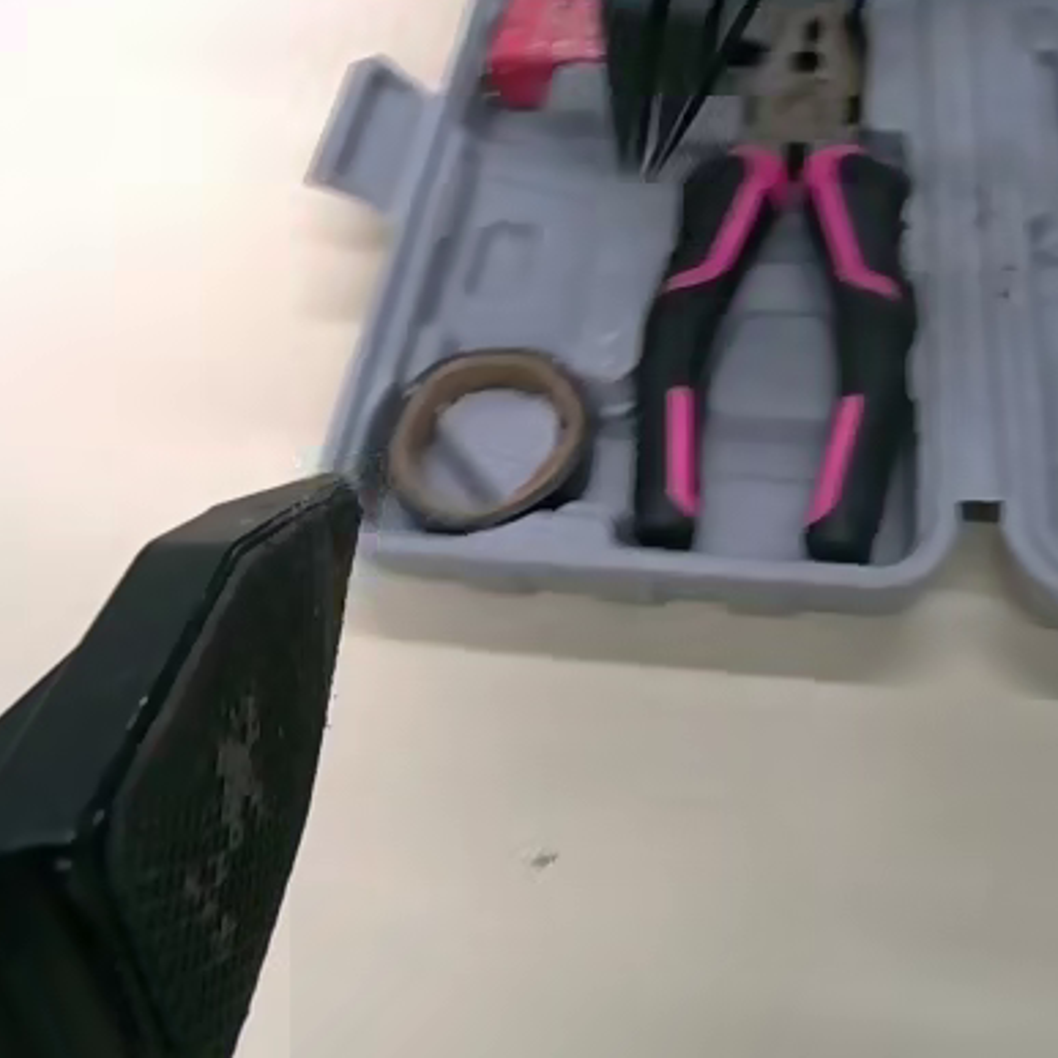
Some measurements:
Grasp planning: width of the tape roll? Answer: 4.2cm
